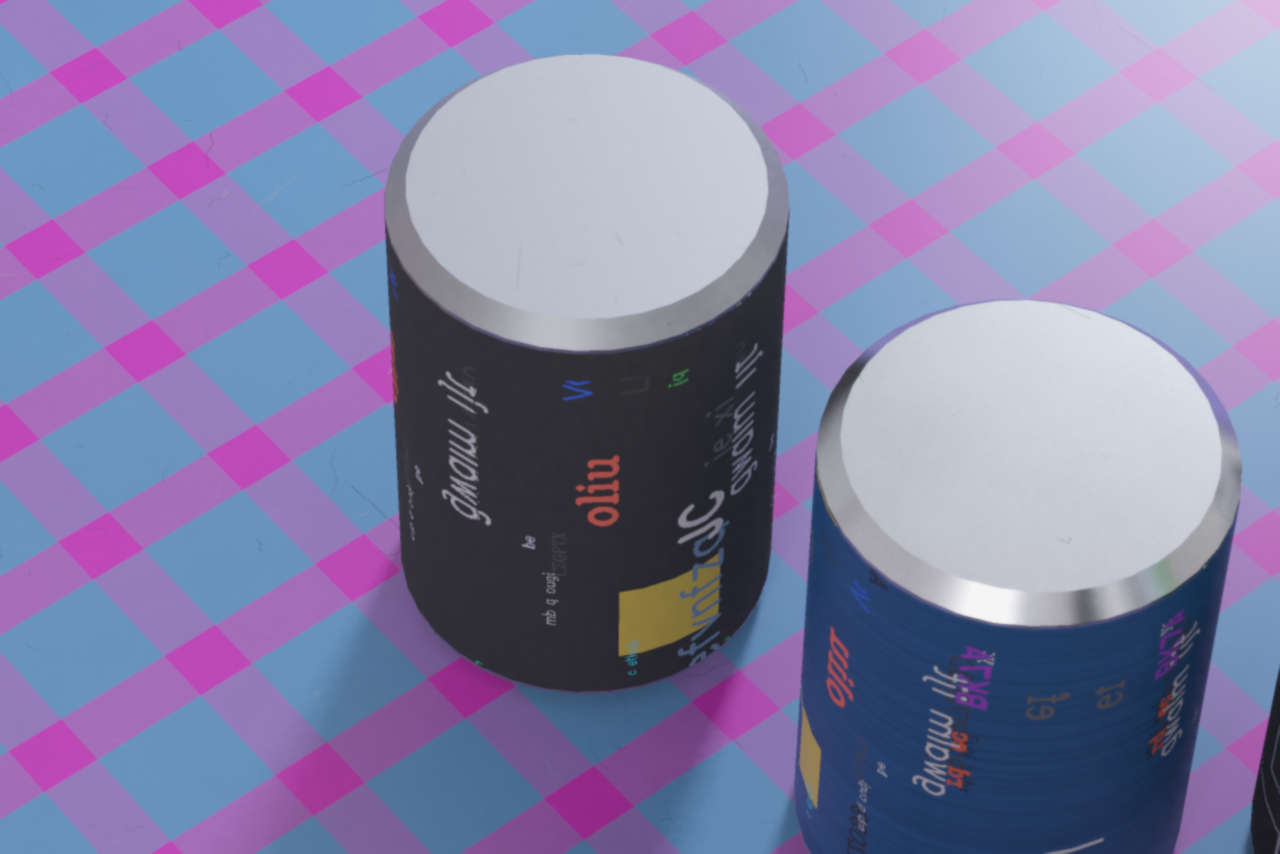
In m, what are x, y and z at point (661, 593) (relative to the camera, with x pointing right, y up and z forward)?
(0.004, -0.032, 0.840)

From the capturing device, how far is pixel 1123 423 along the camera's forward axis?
767mm

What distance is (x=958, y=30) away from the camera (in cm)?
98.4

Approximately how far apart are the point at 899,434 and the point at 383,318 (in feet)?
0.63

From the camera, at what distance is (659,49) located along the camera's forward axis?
0.98 m

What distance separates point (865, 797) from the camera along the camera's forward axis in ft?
2.62

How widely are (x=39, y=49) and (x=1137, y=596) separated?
0.34m

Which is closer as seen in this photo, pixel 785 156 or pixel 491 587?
pixel 491 587

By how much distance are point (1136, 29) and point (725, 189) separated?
212 mm

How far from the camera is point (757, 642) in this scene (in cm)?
87.3

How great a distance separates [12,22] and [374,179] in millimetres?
95

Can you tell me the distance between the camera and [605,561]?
2.716ft

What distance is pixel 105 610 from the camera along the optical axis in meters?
0.88

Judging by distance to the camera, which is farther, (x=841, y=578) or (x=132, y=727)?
(x=132, y=727)

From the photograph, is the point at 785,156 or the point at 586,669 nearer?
the point at 586,669

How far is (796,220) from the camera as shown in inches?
37.27

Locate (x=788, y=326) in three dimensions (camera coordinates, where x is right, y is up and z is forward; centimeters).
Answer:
(3.1, 2.1, 92.7)
